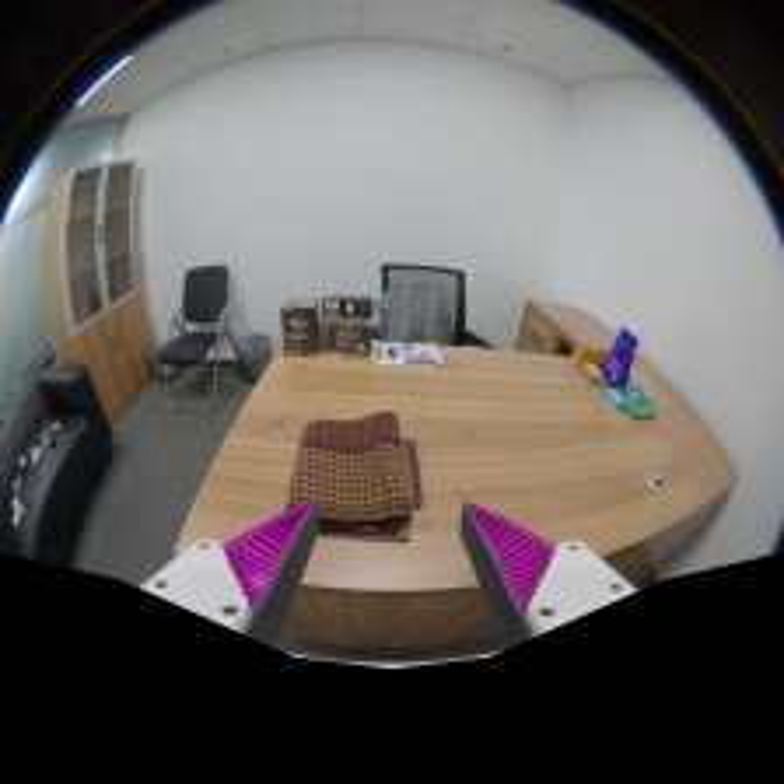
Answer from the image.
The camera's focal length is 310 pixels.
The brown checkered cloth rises 6.2 cm from the table.
